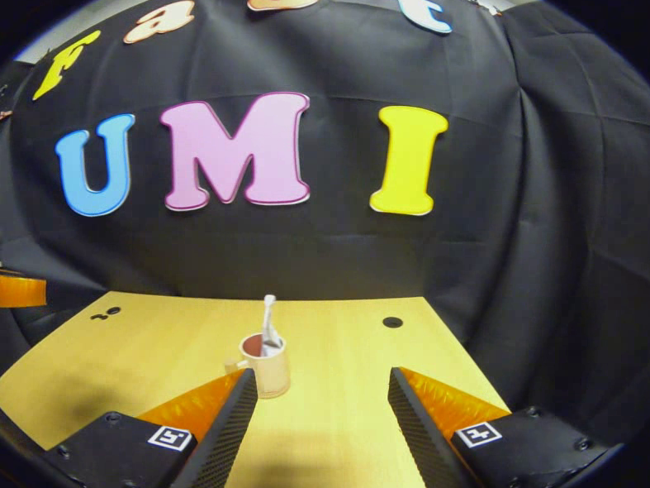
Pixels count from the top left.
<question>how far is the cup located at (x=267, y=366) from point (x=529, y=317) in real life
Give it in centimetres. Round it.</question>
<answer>68 centimetres</answer>
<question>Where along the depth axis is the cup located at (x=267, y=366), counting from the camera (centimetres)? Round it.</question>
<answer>36 centimetres</answer>
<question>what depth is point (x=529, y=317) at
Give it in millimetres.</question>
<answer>547 millimetres</answer>
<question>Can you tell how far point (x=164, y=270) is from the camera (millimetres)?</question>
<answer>696 millimetres</answer>
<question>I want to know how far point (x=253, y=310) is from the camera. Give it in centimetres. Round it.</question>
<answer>71 centimetres</answer>
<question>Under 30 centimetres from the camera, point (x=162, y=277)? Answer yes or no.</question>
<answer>no</answer>
